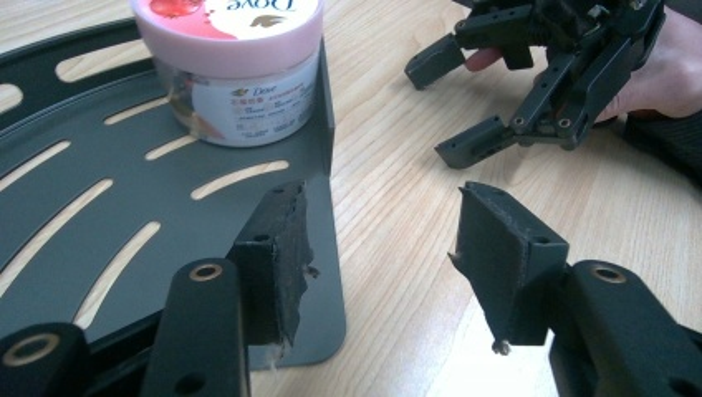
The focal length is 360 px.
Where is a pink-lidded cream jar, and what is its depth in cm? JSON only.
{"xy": [232, 47], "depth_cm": 16.1}
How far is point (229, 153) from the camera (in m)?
0.212
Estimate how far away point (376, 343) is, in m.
0.161
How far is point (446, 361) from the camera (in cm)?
16.0
